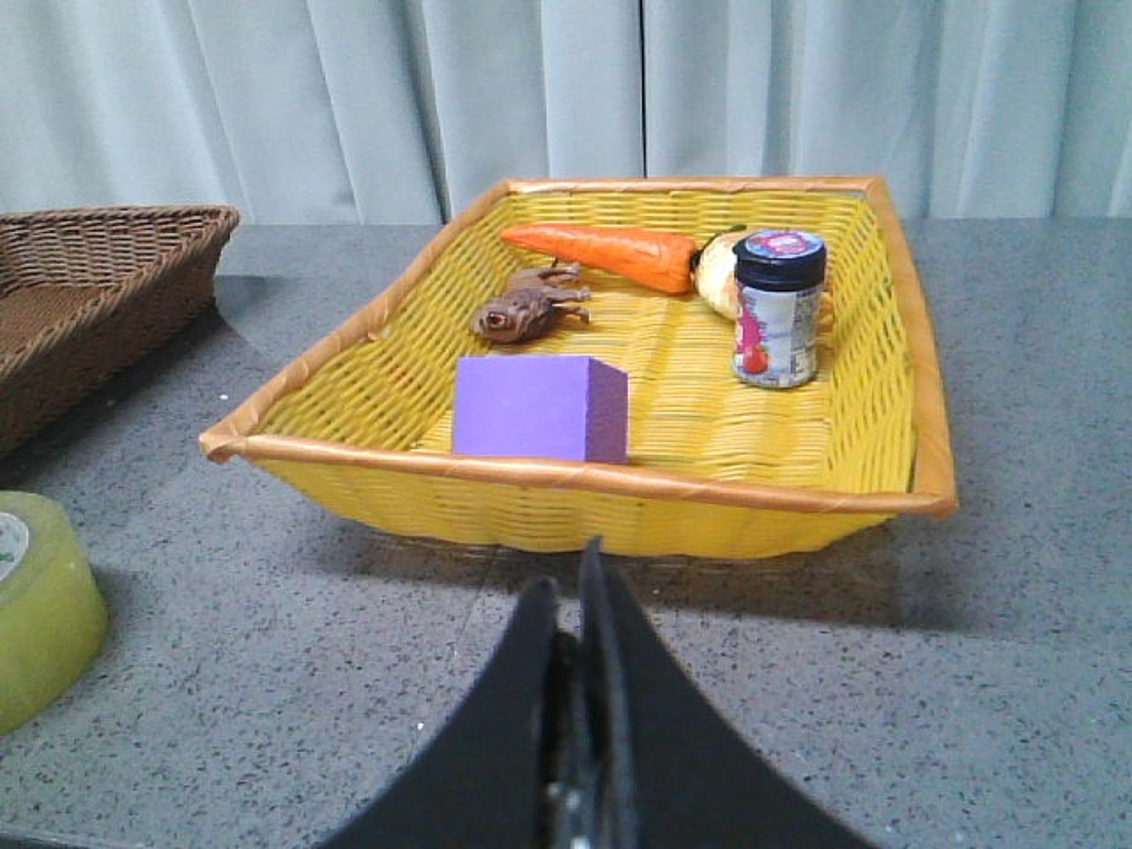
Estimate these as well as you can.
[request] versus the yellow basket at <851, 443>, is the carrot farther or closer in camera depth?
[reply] Farther
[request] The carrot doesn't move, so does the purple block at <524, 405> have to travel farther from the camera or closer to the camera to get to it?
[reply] Farther
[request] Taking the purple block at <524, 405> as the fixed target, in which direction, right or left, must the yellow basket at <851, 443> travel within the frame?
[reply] Left
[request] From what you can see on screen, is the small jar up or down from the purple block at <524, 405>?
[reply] Up
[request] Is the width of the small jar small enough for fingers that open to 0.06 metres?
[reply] Yes
